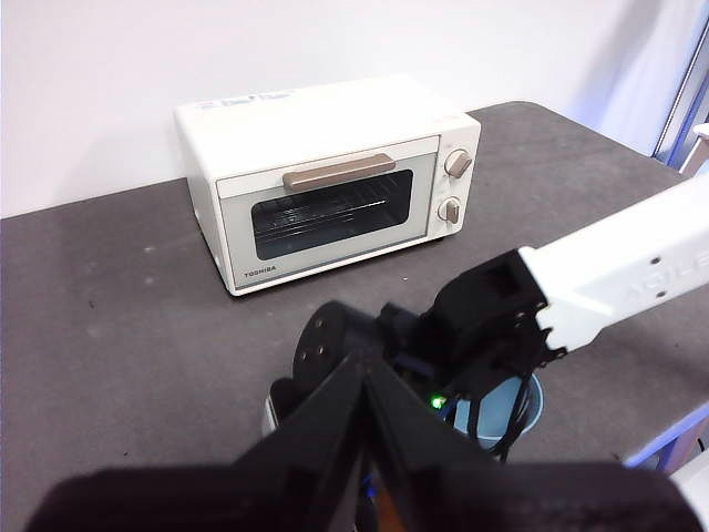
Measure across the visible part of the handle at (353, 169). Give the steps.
True size: about 13.4 cm
Opposite edges: (283, 184), (393, 161)
Size in the image = sqrt((393 - 283)^2 + (184 - 161)^2) = 112 px
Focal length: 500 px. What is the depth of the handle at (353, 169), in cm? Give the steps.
Distance from the camera = focal length * true size / size in the image = 500 * 13.4 / 112 = 59.8 cm
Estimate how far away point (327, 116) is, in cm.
66.1
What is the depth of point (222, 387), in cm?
57.5
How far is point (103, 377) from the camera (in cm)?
58.0
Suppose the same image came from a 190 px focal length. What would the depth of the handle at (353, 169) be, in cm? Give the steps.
Distance from the camera = focal length * true size / size in the image = 190 * 13.4 / 112 = 22.7 cm
